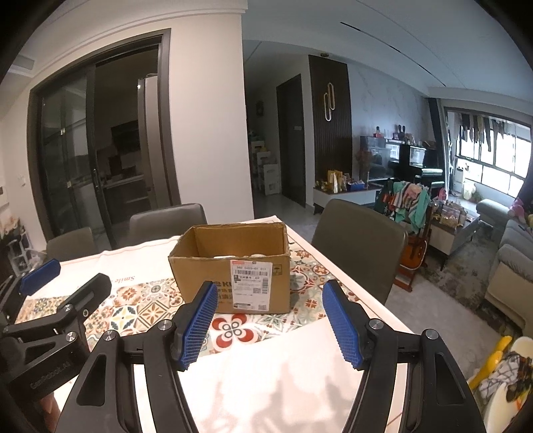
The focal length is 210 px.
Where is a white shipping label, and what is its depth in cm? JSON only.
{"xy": [252, 283], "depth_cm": 36.8}
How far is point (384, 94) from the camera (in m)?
2.520
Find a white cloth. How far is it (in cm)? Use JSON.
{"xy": [266, 393], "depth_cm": 24.7}
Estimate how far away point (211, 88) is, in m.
1.232
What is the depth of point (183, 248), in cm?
42.7
